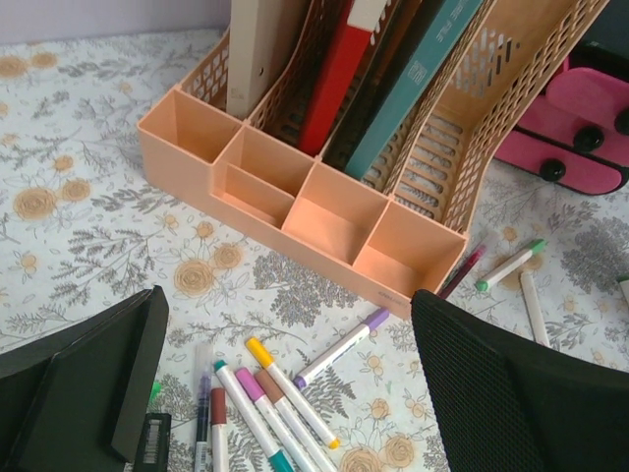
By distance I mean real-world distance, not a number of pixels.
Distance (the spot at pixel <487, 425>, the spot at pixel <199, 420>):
316 mm
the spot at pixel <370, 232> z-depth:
431 mm
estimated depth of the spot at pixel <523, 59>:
508 mm
